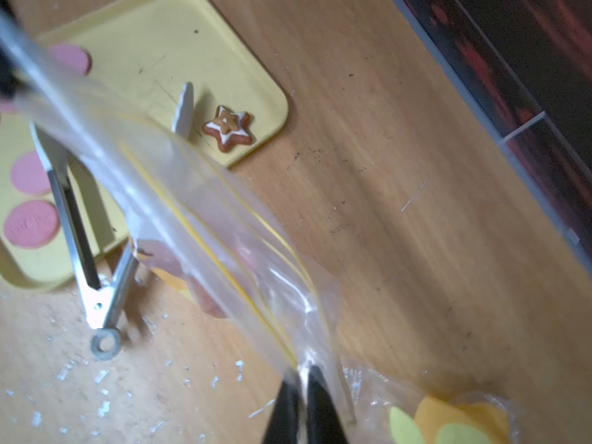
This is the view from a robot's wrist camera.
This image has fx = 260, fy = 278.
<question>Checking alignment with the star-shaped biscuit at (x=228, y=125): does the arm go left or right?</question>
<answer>left</answer>
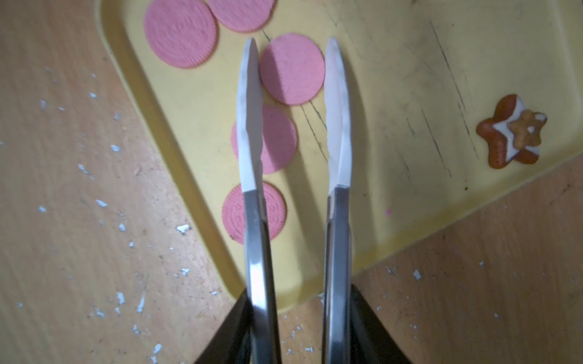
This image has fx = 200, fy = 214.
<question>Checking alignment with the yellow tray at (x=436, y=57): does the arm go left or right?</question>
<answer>right</answer>
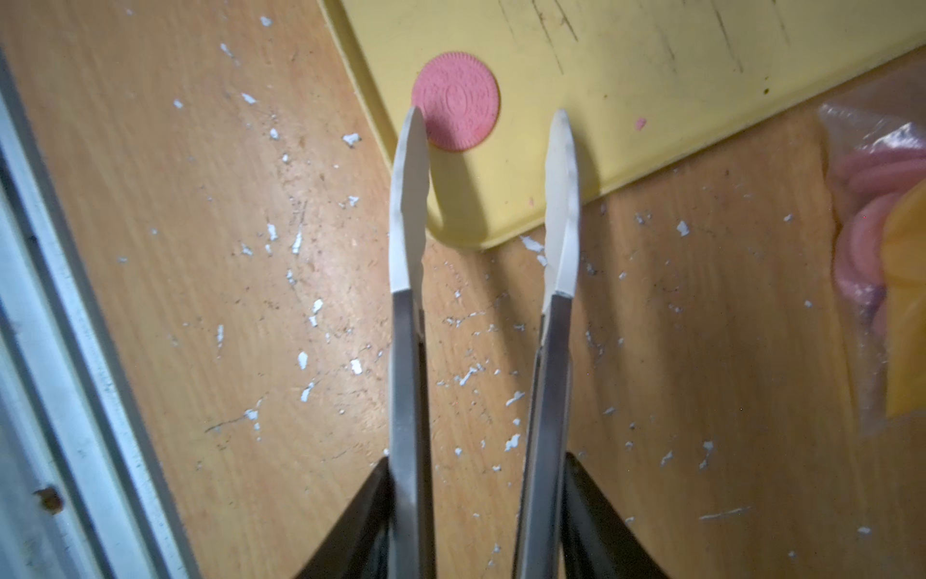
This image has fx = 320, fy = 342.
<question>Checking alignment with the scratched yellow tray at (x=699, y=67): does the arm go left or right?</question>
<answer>right</answer>
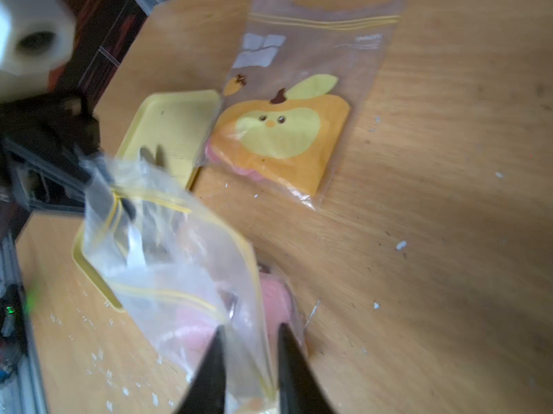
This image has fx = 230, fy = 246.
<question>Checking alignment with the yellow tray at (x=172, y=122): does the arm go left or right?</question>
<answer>left</answer>
